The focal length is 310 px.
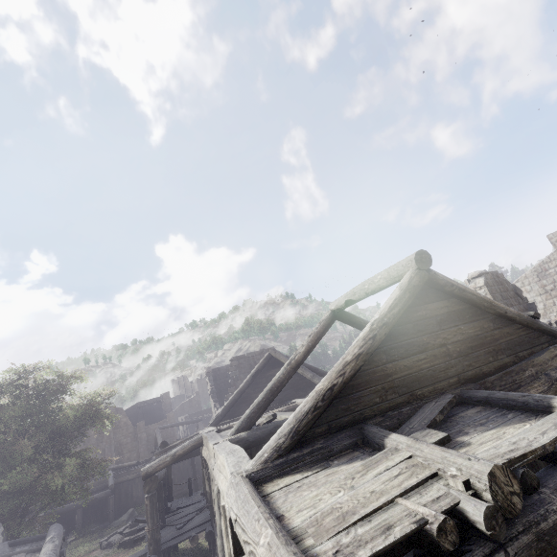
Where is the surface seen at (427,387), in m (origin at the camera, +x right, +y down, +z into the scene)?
(2.86, 2.10, 5.82)

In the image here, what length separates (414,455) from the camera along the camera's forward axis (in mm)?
3919

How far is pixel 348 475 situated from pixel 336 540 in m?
1.06

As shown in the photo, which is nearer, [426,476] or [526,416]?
[426,476]

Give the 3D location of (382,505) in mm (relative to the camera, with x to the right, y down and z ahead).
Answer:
(1093, 2383, 3219)

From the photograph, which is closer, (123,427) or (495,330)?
(495,330)

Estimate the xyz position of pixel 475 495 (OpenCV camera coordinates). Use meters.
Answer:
(2.03, 2.22, 3.11)

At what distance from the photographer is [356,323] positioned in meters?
11.0

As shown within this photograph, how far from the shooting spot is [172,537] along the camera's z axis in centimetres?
1173

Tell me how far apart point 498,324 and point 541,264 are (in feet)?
66.9

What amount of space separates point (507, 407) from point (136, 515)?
31.6 metres

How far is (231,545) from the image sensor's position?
4078 mm

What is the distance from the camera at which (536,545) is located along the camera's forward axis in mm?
2797

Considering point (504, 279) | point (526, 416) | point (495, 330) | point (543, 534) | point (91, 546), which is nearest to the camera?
point (543, 534)

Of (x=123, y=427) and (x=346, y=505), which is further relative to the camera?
(x=123, y=427)

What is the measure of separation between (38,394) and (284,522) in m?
19.5

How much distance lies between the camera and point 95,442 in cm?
5350

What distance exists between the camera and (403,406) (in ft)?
18.2

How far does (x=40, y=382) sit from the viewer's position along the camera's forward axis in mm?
18803

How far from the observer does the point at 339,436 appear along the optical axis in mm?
4985

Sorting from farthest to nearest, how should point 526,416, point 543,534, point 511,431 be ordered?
point 526,416, point 511,431, point 543,534

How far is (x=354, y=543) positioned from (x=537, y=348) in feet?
22.2

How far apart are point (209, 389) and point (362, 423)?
27416 millimetres
